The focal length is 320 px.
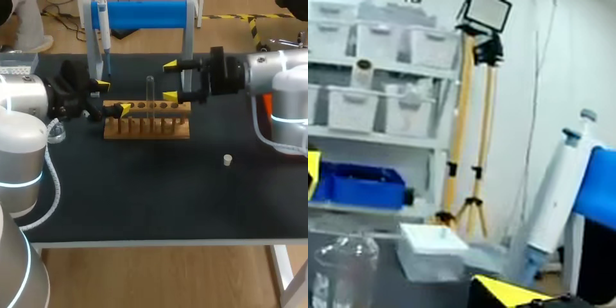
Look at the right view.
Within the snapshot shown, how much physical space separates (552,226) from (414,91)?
1.481 m

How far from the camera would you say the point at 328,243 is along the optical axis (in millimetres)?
618

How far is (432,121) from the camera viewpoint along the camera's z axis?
220.6 centimetres

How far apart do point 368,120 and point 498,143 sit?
1.204 meters

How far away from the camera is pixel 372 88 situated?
72.71 inches

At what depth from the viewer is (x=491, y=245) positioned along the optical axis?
2.236 feet

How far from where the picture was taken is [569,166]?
0.305 m

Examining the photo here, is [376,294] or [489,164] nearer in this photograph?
[376,294]

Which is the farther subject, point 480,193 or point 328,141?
point 480,193

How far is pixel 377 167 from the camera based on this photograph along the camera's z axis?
2.256 m

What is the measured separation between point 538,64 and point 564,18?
2.012 ft

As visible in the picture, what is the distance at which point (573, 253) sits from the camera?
14.80 inches

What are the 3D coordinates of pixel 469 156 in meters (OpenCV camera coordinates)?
(0.059, 0.022, 2.460)

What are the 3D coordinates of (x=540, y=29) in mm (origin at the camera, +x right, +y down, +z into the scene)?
(753, -1067, 2684)

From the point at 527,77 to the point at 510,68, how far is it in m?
0.172

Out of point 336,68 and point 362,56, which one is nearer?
point 362,56

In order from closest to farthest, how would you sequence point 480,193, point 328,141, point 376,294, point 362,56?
point 376,294, point 362,56, point 328,141, point 480,193

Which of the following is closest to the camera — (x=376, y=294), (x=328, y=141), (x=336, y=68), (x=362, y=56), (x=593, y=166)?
(x=593, y=166)

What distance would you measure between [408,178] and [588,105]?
1.852 m

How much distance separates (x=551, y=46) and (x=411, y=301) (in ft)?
8.942

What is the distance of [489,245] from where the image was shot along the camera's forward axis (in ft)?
2.244

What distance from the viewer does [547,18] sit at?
271.0cm

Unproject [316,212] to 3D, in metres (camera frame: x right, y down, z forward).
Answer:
(-0.919, 0.377, 1.896)
